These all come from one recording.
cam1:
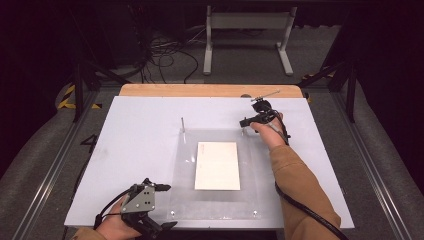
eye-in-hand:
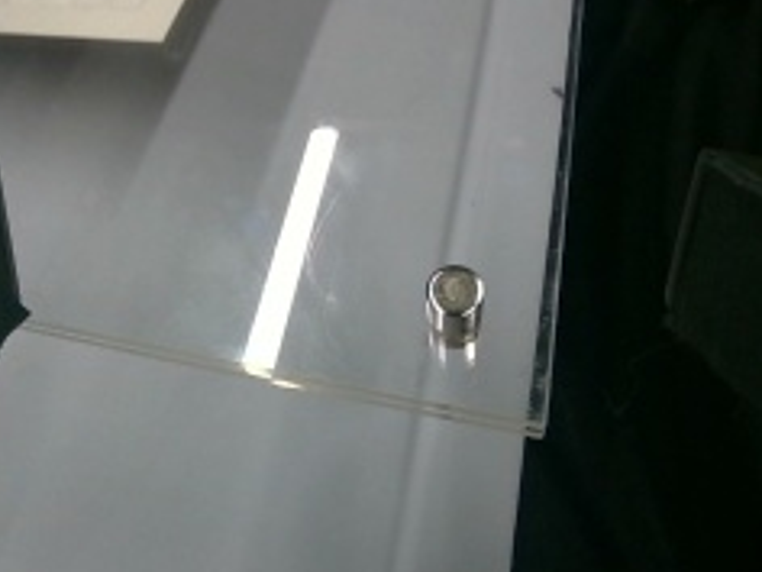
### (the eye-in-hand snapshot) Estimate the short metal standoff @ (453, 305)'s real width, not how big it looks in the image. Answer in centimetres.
1.1 centimeters

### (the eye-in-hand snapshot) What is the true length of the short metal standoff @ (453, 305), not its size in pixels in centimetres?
1.8 centimeters

